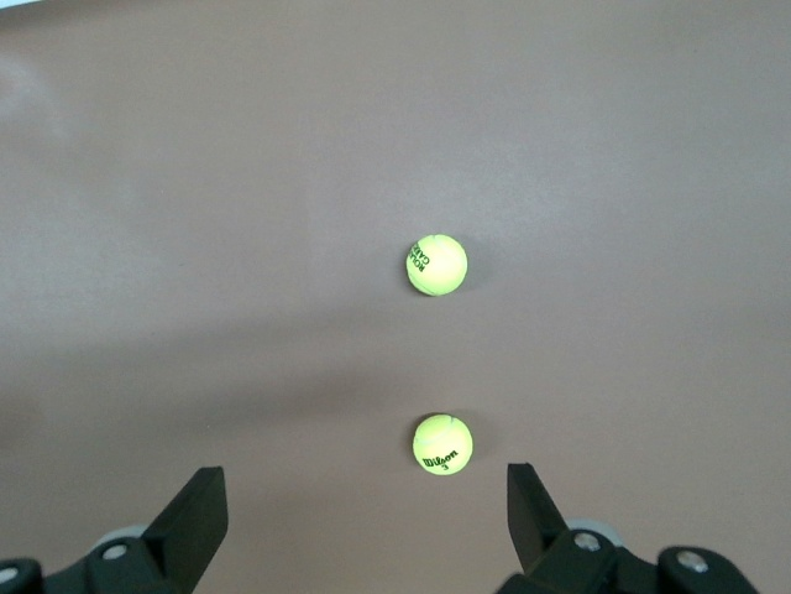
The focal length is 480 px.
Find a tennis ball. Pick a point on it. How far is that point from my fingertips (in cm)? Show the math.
Where the fingertips would meet: at (366, 473), depth ~ 16.4 cm
Tennis ball: at (438, 259), depth ~ 51.3 cm
Forward = object depth - fingertip depth = 51.3 - 16.4 = 34.9 cm
Right of the fingertips ~ 5.3 cm
Down from the fingertips ~ -10.2 cm
Distance = sqrt(forward**2 + right**2 + down**2) = sqrt(34.9**2 + 5.3**2 + (-10.2)**2) = 36.7 cm
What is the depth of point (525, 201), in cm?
56.0
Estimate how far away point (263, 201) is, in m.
0.564
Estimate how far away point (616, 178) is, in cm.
55.5
